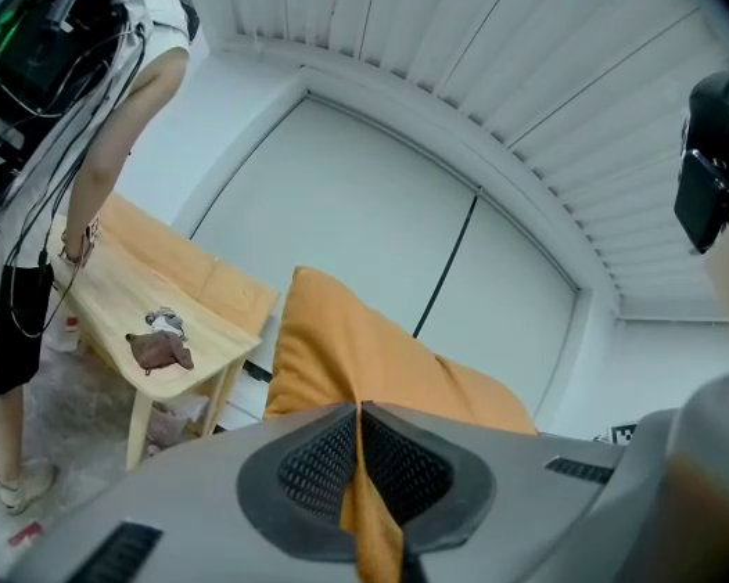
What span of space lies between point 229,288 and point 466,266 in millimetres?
1633

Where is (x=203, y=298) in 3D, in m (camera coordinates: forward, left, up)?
(0.976, 0.888, -0.031)

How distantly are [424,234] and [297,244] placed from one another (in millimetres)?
917

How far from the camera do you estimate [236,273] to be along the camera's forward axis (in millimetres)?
1037

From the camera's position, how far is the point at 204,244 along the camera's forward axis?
120.6cm

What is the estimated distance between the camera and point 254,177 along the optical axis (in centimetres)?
130.7

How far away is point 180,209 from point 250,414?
1.324 m

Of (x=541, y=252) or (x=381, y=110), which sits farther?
(x=541, y=252)

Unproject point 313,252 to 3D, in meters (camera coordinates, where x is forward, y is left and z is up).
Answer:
(1.350, 0.333, 0.259)

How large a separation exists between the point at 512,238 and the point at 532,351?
1061mm

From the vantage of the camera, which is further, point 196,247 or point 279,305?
point 279,305

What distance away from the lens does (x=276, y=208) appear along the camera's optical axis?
4.344 feet

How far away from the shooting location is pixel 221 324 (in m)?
0.877

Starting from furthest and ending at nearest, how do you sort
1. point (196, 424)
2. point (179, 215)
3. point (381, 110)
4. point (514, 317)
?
point (514, 317) → point (381, 110) → point (179, 215) → point (196, 424)

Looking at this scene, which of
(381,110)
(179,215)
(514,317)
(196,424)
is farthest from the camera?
(514,317)

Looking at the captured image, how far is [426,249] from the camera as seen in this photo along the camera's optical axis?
1.502 meters

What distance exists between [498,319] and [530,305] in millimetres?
440

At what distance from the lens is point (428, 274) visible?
4.886ft

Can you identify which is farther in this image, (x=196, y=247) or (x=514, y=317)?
(x=514, y=317)

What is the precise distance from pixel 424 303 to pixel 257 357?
3.953ft

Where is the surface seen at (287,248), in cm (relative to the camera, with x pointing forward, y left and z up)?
(132.0, 50.6, 28.7)

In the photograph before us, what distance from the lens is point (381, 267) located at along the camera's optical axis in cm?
142.7

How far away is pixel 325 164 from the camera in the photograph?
1414 mm
